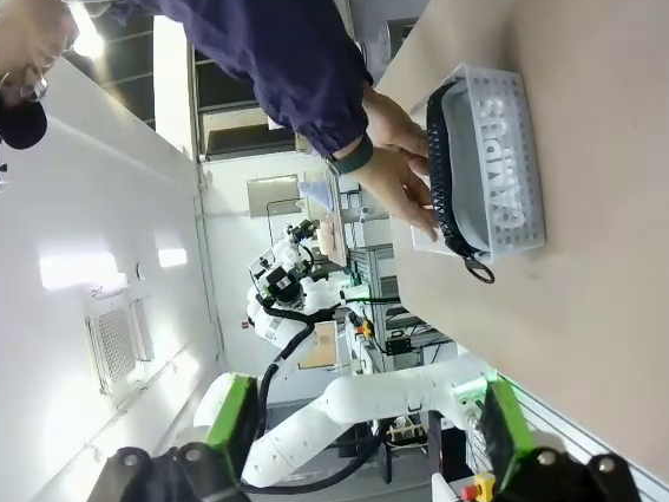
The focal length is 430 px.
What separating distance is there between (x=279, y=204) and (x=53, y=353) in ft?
11.74

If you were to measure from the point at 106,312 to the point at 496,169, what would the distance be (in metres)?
3.51

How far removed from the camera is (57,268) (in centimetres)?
264.5

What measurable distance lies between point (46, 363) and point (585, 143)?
3.07 metres

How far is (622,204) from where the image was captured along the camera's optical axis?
12.54 inches

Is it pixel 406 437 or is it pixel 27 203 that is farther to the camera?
pixel 406 437

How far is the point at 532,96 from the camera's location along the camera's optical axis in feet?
1.39

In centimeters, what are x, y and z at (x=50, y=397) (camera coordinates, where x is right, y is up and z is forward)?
(-189.5, -95.9, 230.6)

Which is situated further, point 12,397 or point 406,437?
point 406,437

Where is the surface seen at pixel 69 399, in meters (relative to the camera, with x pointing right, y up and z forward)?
(-1.873, -1.033, 2.501)

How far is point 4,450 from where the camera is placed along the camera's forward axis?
1738mm

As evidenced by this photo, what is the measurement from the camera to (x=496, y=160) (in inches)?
16.52

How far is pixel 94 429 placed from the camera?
2710 mm

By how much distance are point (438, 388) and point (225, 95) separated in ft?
17.02

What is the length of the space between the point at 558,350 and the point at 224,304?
18.177 feet

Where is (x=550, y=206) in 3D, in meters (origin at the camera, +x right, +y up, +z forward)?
(0.244, 0.052, 0.444)

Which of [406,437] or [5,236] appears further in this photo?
[406,437]

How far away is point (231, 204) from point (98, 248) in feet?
8.14

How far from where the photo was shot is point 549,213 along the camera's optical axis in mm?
449

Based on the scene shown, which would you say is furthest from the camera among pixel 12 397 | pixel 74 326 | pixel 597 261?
pixel 74 326

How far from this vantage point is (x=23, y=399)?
2.04m

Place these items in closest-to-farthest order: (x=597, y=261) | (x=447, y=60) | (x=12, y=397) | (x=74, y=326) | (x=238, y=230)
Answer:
(x=597, y=261) < (x=447, y=60) < (x=12, y=397) < (x=74, y=326) < (x=238, y=230)

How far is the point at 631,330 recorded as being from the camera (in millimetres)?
334
